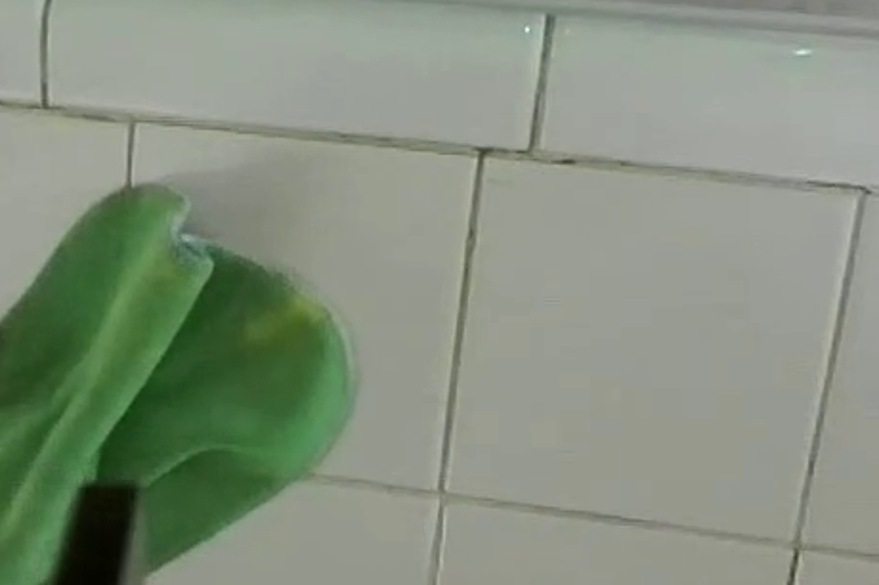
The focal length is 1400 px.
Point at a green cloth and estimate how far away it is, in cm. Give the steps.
Location: (155, 379)
Edges: (19, 301), (205, 539)
Size in pixels = √((205 − 19)² + (539 − 301)²) = 302 px
True size ≈ 10.1 cm
Distance from the camera = focal length × true size / size in pixels = 1400 × 10.1 / 302 = 46.8 cm
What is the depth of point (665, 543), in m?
0.448
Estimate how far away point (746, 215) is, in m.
0.420
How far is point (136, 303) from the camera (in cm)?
42.5
